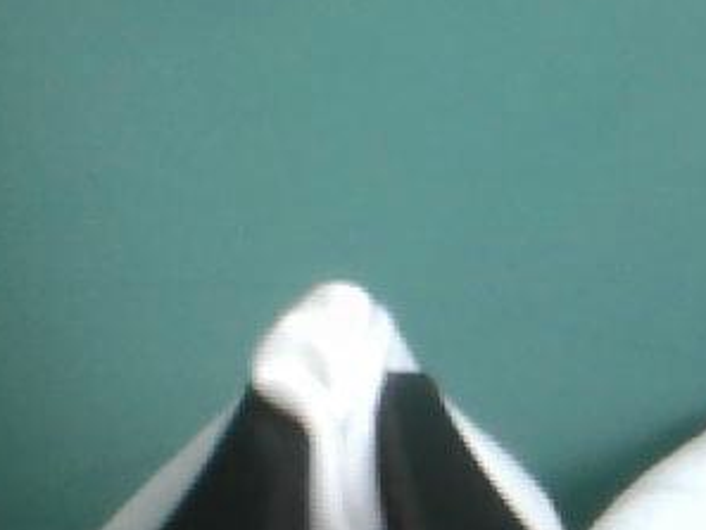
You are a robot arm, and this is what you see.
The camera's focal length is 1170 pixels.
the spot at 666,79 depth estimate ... 0.301 meters
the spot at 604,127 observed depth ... 0.294 meters
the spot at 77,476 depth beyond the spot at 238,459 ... 0.152 meters
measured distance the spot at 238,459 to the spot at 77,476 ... 0.162 meters
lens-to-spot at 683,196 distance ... 0.293 meters
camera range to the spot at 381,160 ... 0.281 meters
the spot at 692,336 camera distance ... 0.283 meters
